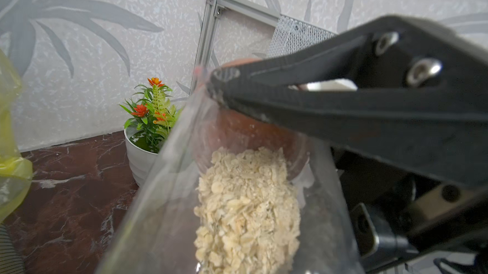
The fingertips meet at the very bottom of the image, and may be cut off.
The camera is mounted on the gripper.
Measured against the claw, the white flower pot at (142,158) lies left.
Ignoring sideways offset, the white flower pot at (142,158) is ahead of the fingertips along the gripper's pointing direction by 234 mm.
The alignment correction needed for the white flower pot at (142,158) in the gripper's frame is 163 mm left and 58 mm down.
